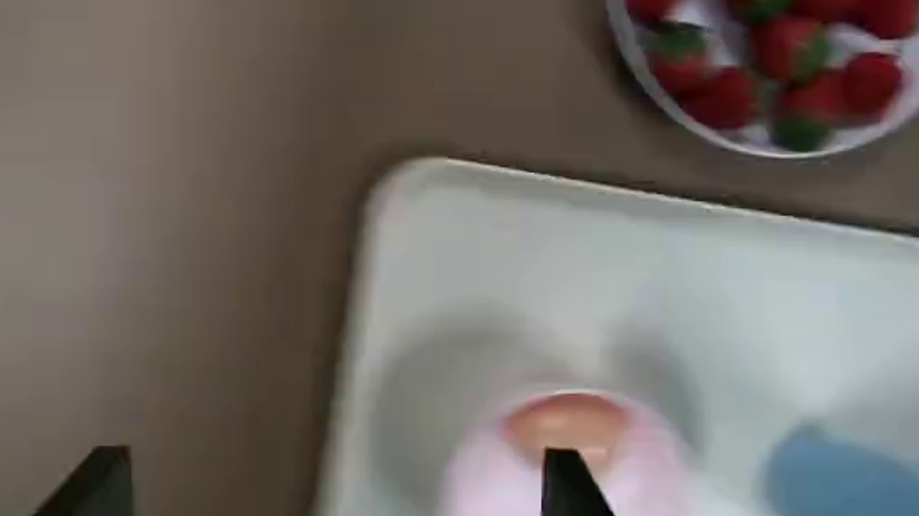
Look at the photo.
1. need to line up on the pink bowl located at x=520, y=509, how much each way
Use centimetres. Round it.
Needs 8 cm to the right and 12 cm down to point at the pink bowl.
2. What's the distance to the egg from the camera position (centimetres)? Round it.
Looks like 35 cm.
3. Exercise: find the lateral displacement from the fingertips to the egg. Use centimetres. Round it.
Something like 10 cm to the right.
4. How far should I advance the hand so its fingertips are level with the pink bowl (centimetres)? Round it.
The pink bowl: 19 cm.
